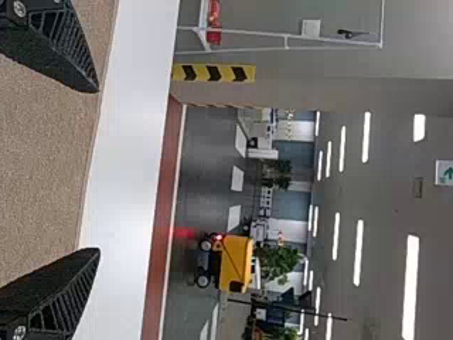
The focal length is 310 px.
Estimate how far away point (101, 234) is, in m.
0.423
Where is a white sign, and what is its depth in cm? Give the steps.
Position in the image: (449, 167)
Edges: (450, 160), (450, 186)
Size in the image = 186 - 160 = 26 px
Real size: about 22.9 cm
Depth = focal length * real size / size in the image = 310 * 22.9 / 26 = 273.0 cm
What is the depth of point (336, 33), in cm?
211.1
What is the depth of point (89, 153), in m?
0.371
